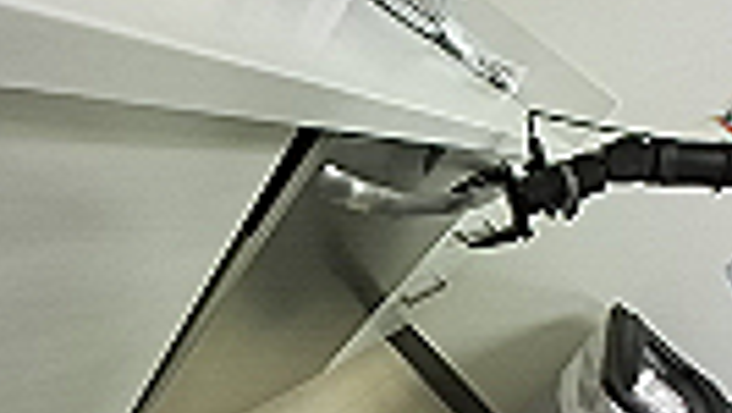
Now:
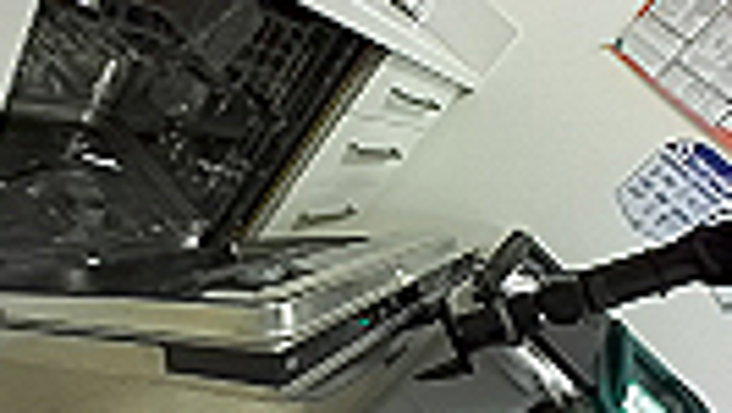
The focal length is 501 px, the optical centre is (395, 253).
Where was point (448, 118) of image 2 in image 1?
hidden
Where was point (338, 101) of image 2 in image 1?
hidden
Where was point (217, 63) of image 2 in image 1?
hidden
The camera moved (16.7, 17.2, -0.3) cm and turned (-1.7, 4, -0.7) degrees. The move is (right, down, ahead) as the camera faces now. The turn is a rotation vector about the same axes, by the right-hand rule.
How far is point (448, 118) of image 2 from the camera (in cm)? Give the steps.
Match in image 1: hidden, so can't triangulate
Estimated depth ≈ 151.3 cm
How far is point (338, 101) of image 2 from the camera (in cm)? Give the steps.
Match in image 1: hidden, so can't triangulate
Estimated depth ≈ 105.4 cm
